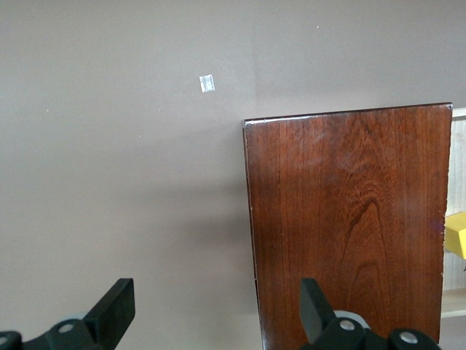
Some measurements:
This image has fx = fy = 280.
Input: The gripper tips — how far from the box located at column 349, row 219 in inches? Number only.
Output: 10.2
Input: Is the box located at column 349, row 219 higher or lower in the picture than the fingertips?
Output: higher
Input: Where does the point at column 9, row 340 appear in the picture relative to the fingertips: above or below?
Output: below
